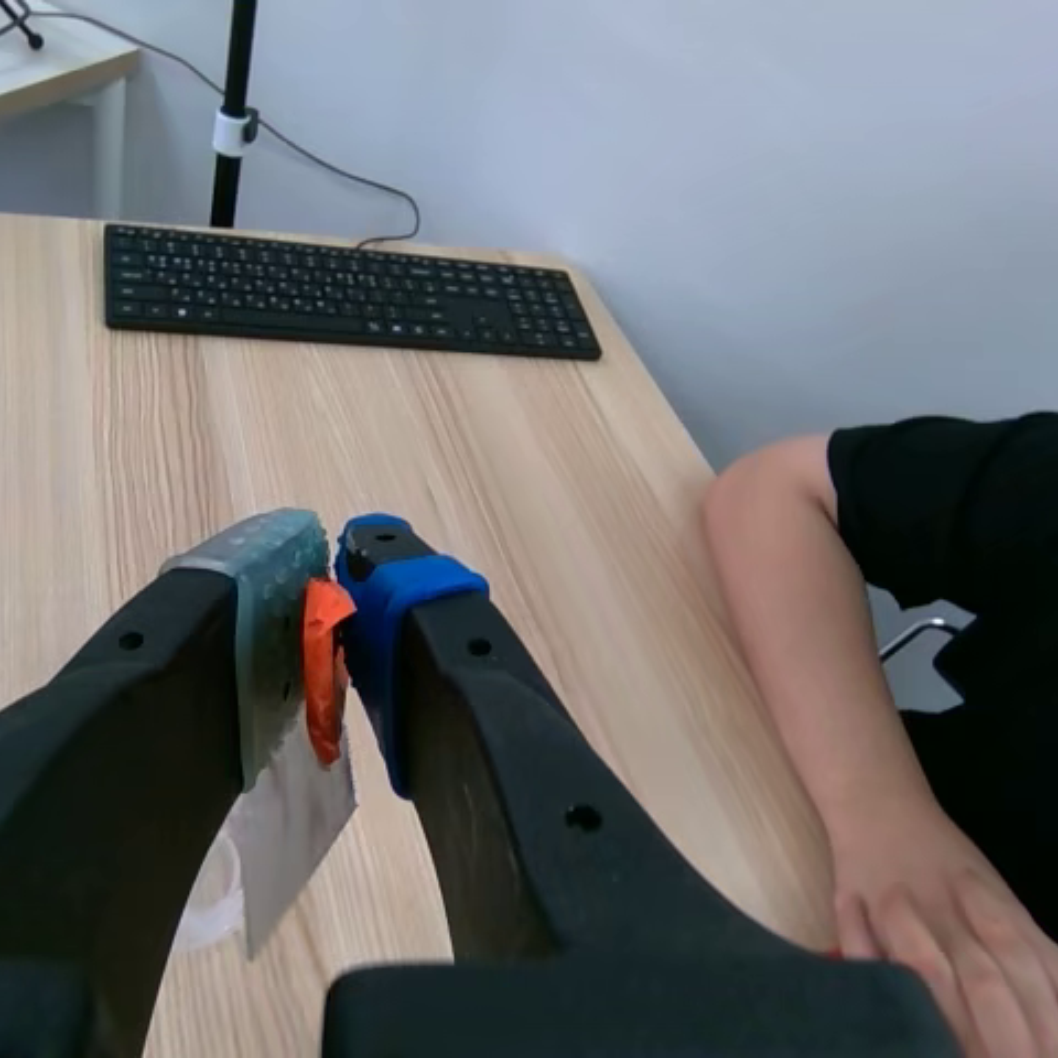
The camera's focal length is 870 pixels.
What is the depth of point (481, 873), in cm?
7.4
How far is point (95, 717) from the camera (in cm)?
7.5
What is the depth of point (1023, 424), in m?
0.517
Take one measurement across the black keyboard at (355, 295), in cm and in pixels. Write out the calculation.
Actual span ≈ 41.0 cm
Edge pixels: (106, 275), (584, 315)
Apparent span = √((584 - 106)² + (315 - 275)²) = 480 px
